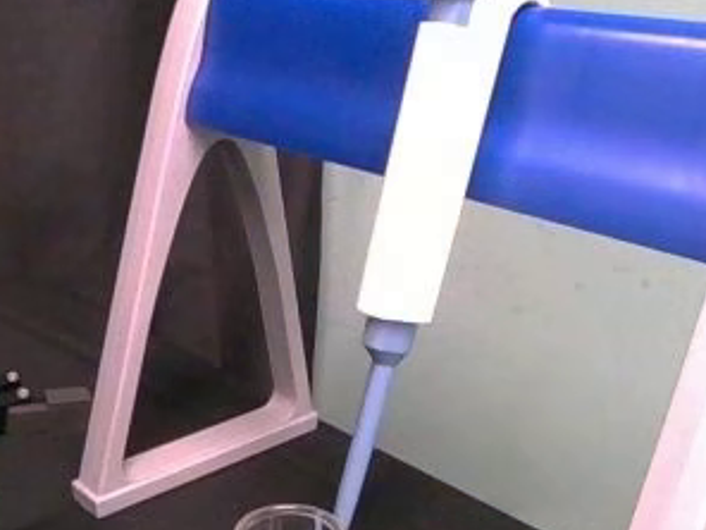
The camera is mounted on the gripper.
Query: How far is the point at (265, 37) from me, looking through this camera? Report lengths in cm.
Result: 41.7 centimetres.
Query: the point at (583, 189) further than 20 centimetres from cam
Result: Yes.
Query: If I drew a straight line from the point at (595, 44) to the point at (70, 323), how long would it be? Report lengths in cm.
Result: 49.0 centimetres.
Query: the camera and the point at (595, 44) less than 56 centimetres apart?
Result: Yes.
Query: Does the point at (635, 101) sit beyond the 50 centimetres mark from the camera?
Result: No.
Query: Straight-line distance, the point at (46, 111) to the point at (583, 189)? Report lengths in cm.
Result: 54.8 centimetres.
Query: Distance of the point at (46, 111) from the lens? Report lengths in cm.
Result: 75.3 centimetres.
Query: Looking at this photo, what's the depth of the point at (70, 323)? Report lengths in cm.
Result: 69.8 centimetres.
